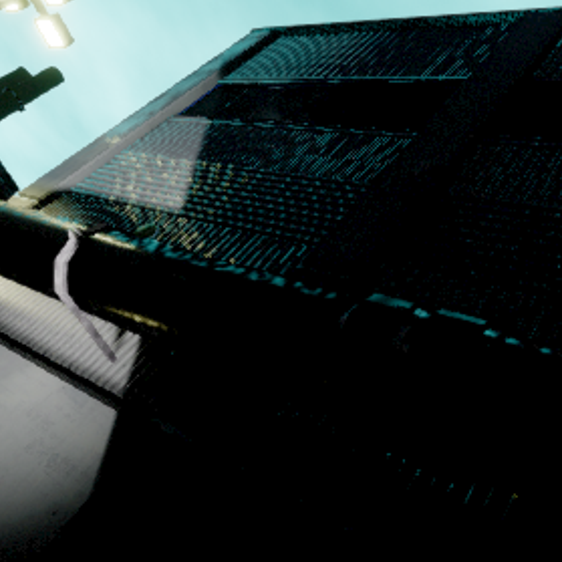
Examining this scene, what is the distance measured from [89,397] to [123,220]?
13.3ft

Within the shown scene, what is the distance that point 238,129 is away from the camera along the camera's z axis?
12.8m

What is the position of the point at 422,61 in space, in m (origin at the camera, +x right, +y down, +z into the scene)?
(2.81, -4.41, 12.12)

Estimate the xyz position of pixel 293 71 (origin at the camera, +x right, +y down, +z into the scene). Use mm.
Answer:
(275, -4820, 14213)

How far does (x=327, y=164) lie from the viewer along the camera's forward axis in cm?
1047

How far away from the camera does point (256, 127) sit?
12.6 metres

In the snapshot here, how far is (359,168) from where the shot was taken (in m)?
9.99

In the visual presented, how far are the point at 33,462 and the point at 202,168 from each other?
5.89 m

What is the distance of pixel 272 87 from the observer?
14.2 metres

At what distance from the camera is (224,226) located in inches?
402

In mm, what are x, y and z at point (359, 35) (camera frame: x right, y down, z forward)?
(1854, -5868, 14479)

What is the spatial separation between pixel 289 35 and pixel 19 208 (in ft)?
30.7

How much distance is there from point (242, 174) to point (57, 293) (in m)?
4.23

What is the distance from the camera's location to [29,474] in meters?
7.89

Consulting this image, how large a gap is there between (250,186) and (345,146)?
1734 mm

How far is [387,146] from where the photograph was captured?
10.2m

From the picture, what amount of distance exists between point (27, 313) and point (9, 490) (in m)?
3.33

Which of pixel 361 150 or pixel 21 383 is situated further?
pixel 361 150

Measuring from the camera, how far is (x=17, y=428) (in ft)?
28.1
